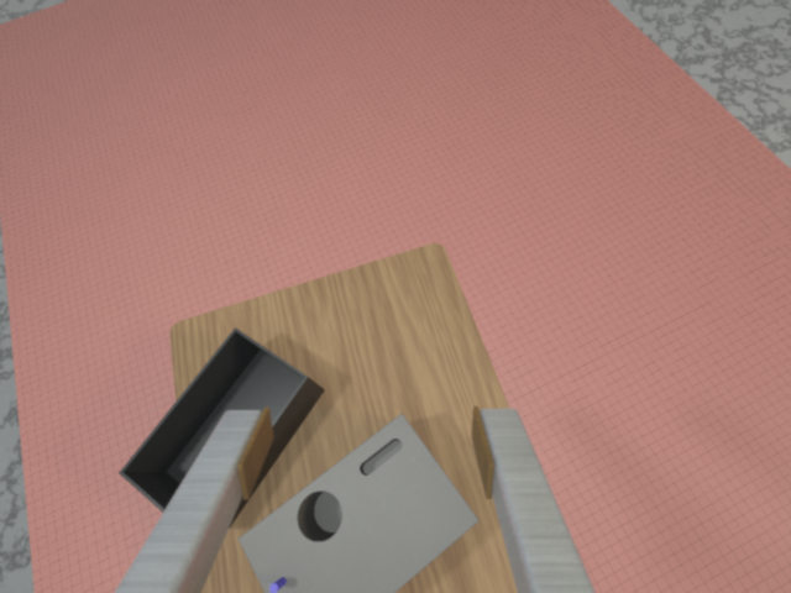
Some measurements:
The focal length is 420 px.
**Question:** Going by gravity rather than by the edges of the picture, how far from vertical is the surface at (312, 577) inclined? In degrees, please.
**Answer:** 90 deg

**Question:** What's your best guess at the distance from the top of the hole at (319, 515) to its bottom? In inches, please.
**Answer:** 2 inches

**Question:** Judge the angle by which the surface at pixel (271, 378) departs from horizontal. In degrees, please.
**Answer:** 0 deg

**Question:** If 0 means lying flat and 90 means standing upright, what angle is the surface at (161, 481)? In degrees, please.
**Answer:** 90 deg

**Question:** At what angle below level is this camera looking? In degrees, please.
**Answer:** 67 deg

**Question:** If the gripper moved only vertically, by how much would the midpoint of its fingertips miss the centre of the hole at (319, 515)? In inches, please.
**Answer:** 3 inches

